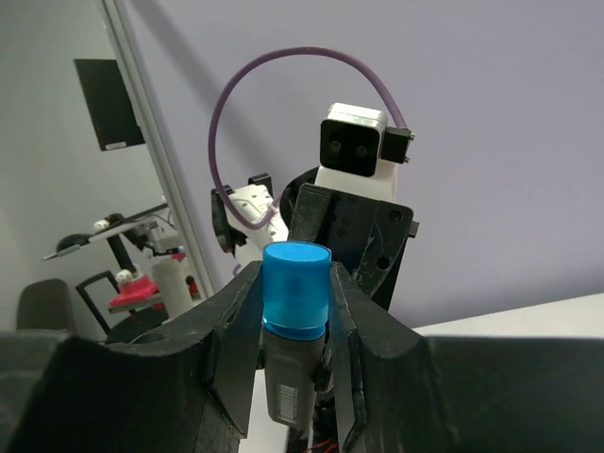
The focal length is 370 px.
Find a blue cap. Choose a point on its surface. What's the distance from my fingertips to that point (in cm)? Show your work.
Where the fingertips would meet: pixel (295, 271), depth ≈ 14.9 cm
Blue cap: pixel (296, 268), depth ≈ 13.1 cm
Forward = object depth - fingertip depth = 13.1 - 14.9 = -1.8 cm
Right of the fingertips ≈ 0.1 cm
Down from the fingertips ≈ -0.3 cm
Total distance = √(forward² + right² + down²) = √((-1.8)² + 0.1² + (-0.3)²) = 1.8 cm
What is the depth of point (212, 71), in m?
0.726
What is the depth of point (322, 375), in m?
0.167
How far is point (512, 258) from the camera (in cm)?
76.6
